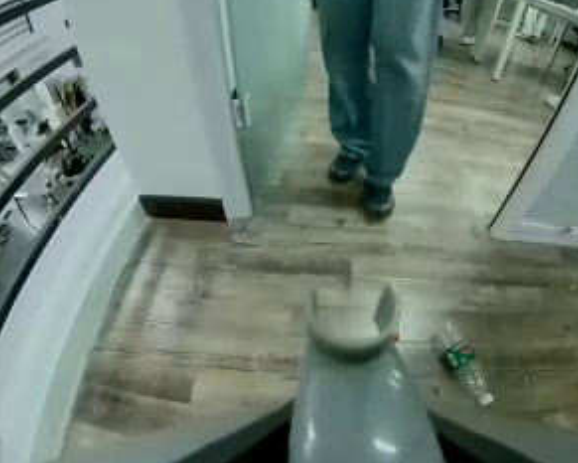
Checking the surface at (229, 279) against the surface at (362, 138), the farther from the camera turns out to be the surface at (362, 138).
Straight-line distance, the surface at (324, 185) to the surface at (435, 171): 50.3 centimetres.
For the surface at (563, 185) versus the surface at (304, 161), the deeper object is the surface at (304, 161).
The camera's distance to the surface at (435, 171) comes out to 119.1 centimetres.
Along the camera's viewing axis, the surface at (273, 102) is 107.2 centimetres out.
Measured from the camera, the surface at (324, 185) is 114.7 centimetres away.
